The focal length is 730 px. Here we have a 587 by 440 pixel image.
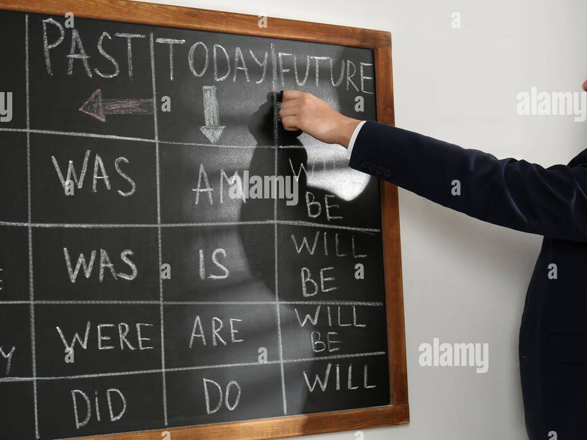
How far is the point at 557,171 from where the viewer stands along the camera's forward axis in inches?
76.6

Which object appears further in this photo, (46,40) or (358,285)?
(358,285)

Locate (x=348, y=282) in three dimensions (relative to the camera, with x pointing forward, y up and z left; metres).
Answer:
(2.05, -0.17, -0.15)

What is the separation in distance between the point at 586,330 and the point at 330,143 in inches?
34.2

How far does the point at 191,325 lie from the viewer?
5.98ft

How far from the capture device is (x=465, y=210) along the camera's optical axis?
1.96 metres

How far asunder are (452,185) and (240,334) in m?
0.67

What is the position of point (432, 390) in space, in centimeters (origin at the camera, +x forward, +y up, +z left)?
(220, -51, -41)

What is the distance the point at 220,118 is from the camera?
6.23 feet

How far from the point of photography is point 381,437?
81.8 inches

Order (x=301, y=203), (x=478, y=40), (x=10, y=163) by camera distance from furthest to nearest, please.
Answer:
(x=478, y=40), (x=301, y=203), (x=10, y=163)

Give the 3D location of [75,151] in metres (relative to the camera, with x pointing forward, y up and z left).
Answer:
(1.72, 0.16, 0.52)

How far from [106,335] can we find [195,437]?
341 millimetres

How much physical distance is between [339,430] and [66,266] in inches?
33.8

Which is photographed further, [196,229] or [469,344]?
[469,344]

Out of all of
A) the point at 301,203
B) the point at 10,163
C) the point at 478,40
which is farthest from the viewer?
the point at 478,40

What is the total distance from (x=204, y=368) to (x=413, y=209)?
801 millimetres

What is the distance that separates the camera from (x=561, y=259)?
2121 millimetres

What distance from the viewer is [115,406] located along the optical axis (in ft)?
5.63

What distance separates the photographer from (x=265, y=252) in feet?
6.35

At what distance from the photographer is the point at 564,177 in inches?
76.0

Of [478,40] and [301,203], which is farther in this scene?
[478,40]

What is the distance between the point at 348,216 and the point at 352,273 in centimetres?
16
